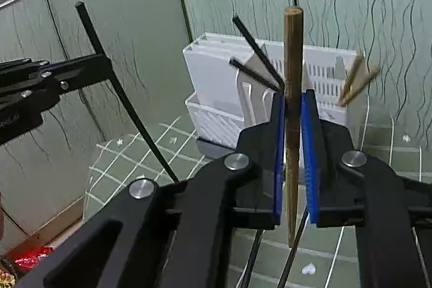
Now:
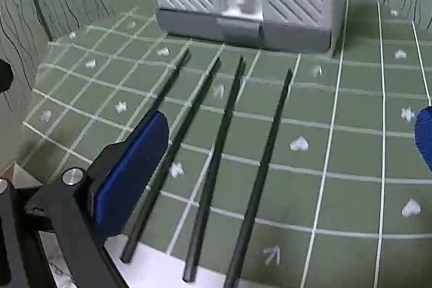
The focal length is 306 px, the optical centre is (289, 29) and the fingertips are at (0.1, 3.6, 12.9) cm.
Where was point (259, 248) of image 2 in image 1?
out of view
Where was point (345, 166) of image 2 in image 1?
[341, 287]
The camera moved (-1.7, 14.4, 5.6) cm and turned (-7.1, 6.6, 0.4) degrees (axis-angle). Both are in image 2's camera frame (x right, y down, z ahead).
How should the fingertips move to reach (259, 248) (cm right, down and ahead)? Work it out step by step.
Match in image 1: out of view, so can't triangulate
Estimated depth ≈ 17.3 cm
Right of the camera ≈ -2.1 cm
Down from the camera ≈ 15.3 cm
Offset = (right, down, depth) - fingertips = (-2.1, 15.3, 17.3) - (0.1, 3.6, 12.9) = (-2.2, 11.7, 4.4) cm
Between the fingers? no
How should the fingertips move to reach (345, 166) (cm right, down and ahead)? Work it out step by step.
Match in image 1: (341, 287)
Lens distortion: too large to triangulate
Estimated depth ≈ 23.1 cm
Right of the camera ≈ 4.6 cm
Down from the camera ≈ 11.3 cm
Offset = (right, down, depth) - fingertips = (4.6, 11.3, 23.1) - (0.1, 3.6, 12.9) = (4.5, 7.7, 10.2) cm
Between the fingers? no
